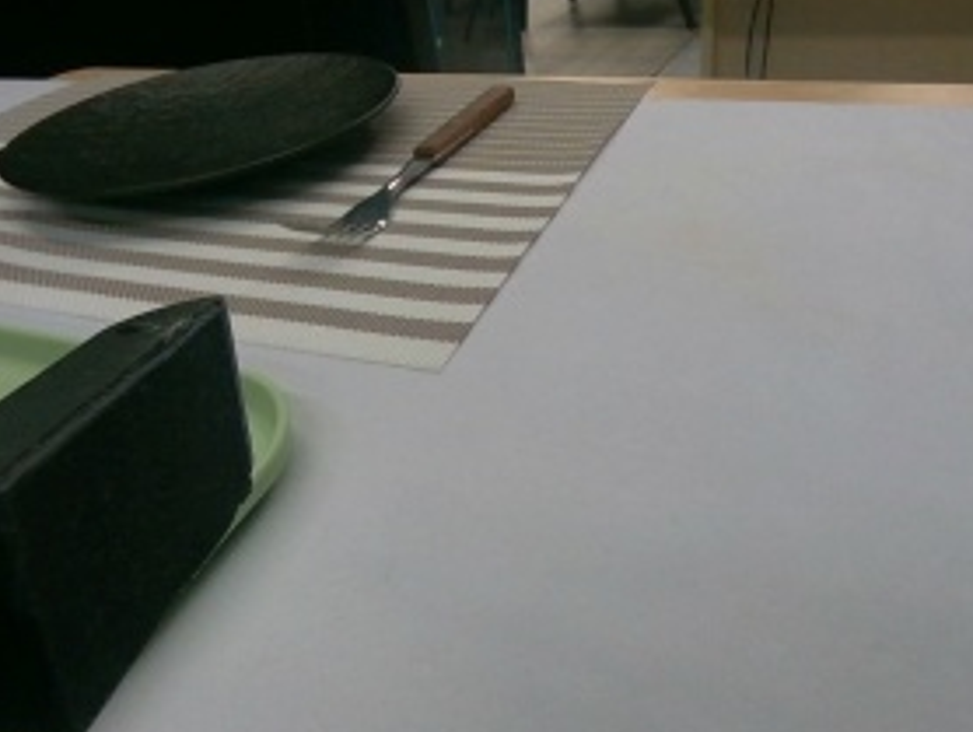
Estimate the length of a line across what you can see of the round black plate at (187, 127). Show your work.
Actual size ≈ 20.3 cm
Opposite edges: (2, 171), (397, 80)
Size in the image = sqrt((397 - 2)^2 + (171 - 80)^2) = 405 px
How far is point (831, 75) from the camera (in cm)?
145.2
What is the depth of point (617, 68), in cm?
289.2
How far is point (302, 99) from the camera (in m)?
0.45
